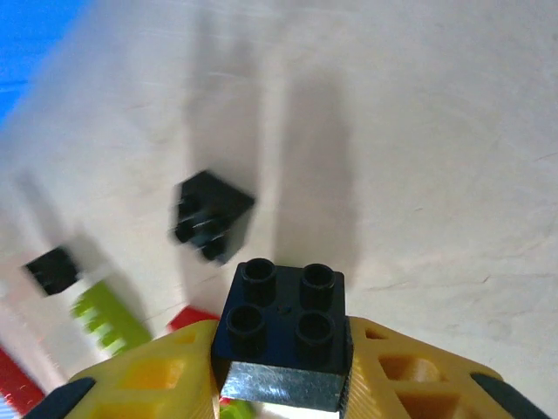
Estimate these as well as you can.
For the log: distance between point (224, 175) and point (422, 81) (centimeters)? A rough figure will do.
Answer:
9 cm
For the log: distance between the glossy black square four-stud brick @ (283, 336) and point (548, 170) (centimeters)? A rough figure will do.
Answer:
9 cm
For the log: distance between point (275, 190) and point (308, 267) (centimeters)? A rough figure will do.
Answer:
6 cm
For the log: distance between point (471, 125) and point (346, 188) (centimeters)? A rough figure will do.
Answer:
5 cm
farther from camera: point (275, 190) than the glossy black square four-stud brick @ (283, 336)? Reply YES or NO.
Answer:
YES
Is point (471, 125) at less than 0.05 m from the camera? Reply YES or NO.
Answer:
NO
